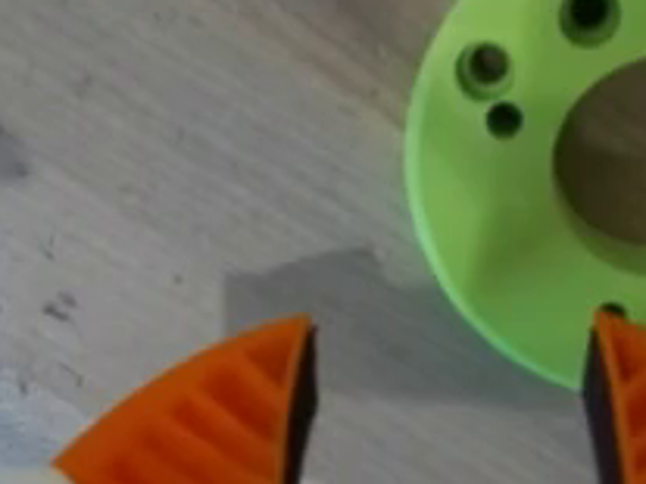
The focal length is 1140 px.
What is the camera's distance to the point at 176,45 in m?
0.226

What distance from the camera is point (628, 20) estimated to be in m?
0.187

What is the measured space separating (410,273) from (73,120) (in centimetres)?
7.4

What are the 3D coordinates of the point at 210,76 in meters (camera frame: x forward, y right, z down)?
(0.226, -0.021, -0.032)

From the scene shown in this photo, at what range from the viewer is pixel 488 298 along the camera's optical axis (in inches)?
8.13

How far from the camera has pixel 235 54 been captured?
0.735 ft

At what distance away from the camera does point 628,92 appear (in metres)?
0.209

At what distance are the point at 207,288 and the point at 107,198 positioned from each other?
2.7 cm

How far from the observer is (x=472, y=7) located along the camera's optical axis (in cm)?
19.1

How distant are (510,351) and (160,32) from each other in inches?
3.56

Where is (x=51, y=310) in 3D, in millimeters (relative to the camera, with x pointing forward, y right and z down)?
(249, -57, 15)

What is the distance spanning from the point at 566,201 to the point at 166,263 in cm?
8.3

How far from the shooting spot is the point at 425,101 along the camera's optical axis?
19.8 centimetres

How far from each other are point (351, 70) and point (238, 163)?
0.030 m

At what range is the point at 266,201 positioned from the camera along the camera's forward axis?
9.11 inches

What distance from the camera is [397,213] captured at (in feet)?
0.741

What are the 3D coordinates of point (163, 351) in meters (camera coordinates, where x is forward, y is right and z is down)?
(0.246, -0.033, 0.024)

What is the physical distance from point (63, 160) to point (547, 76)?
0.334 ft
